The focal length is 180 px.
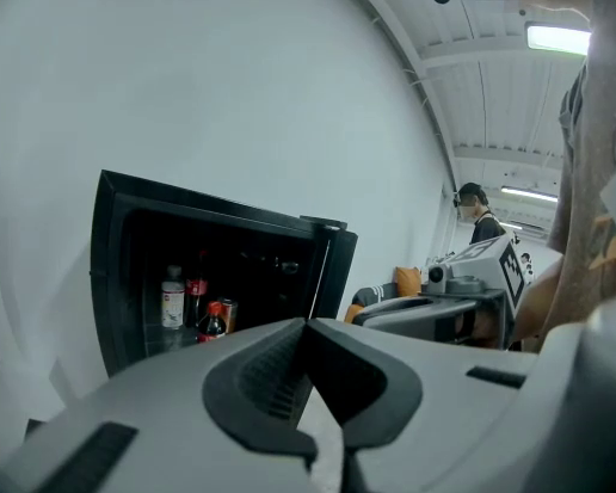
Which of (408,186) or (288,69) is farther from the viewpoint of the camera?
(408,186)

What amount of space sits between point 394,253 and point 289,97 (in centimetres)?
162.2

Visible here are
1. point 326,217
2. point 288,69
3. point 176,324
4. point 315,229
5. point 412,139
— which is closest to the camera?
point 315,229

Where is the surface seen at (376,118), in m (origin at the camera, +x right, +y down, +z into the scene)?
(0.485, -0.890, 1.045)

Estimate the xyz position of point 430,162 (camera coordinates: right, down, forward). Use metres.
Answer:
(1.673, -1.119, 2.029)

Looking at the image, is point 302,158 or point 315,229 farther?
point 302,158

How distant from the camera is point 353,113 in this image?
2.914 ft

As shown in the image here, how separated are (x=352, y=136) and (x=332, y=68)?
1.308ft

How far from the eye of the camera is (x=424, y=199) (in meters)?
2.094

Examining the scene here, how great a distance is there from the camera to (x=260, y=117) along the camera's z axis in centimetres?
56.8

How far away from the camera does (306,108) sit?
0.679 metres

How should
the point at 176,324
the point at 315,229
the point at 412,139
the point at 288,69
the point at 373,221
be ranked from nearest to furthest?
the point at 315,229 < the point at 176,324 < the point at 288,69 < the point at 373,221 < the point at 412,139

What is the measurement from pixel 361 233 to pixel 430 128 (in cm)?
208.7

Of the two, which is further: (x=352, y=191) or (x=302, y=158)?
(x=352, y=191)

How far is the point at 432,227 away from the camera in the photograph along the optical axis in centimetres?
270.4

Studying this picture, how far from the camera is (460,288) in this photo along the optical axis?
0.454 feet

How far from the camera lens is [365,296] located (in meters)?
1.367

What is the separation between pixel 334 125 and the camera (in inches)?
32.17

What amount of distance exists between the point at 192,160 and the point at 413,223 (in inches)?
86.63

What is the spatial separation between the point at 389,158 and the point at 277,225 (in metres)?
1.377

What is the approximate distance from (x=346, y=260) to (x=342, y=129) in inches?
33.02

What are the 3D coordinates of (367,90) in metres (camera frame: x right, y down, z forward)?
(0.393, -1.024, 0.912)

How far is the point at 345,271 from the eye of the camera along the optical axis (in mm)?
358
